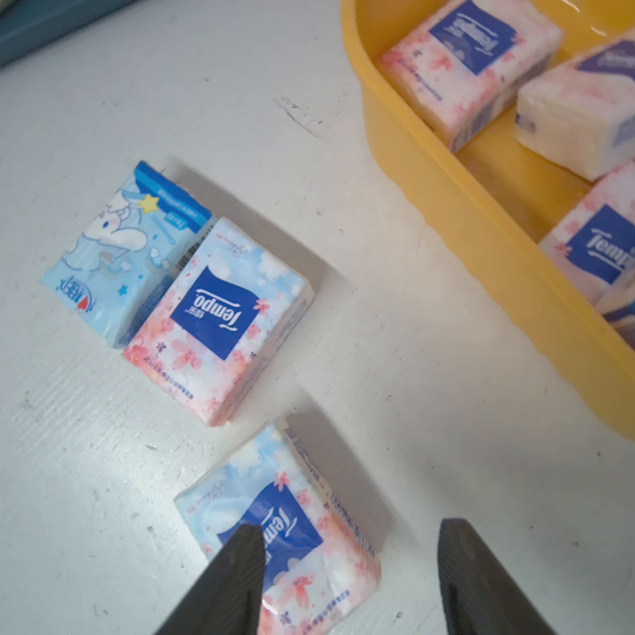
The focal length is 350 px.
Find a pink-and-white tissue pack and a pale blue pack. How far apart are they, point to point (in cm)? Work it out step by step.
Pink-and-white tissue pack: at (622, 98), depth ≈ 13.9 cm
Pale blue pack: at (110, 279), depth ≈ 16.7 cm
Gap across the image ≈ 22.5 cm
Depth gap = 16.7 − 13.9 = 2.8 cm
Straight-line distance = √(gap across the image² + depth gap²) = √(22.5² + 2.8²) = 22.7 cm
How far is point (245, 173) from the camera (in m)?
0.205
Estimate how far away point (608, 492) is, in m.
0.166
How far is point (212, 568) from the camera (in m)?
0.079
